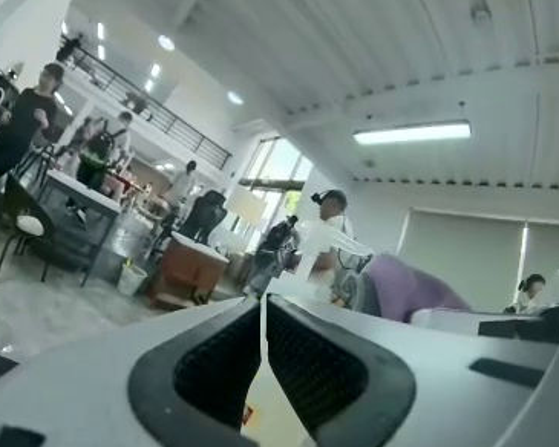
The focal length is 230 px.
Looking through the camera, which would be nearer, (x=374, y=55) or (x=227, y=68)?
(x=374, y=55)

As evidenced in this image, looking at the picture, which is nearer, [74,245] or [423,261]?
[74,245]

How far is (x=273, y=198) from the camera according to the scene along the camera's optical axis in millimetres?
5665

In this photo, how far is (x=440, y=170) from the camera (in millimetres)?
2945

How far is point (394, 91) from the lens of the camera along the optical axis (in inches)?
77.70

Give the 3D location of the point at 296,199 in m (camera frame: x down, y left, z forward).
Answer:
(-0.533, -0.388, 5.256)

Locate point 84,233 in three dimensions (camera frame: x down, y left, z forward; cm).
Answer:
(16.3, 184.7, 181.5)

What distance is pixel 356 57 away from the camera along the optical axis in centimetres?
180.6

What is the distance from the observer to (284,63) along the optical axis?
2223mm

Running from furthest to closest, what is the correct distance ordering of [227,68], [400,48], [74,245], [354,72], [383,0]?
[227,68] → [354,72] → [74,245] → [400,48] → [383,0]

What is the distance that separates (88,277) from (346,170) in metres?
4.204

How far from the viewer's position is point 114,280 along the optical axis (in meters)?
2.131

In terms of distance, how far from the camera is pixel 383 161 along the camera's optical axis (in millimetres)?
3379

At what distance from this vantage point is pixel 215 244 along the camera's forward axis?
192.89 inches

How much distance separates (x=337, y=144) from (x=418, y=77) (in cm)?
178.5

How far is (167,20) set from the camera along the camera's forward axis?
1.814 metres

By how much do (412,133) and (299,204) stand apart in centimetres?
334.3

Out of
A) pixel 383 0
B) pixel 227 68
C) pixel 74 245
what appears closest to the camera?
pixel 383 0

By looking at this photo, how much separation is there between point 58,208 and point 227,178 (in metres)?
3.942

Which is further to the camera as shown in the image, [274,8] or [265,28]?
[265,28]

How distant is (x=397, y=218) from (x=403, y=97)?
225.0cm

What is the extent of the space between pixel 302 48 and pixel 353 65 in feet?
1.767

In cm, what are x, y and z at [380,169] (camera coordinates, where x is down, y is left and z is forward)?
(-86.4, -169.2, 365.3)
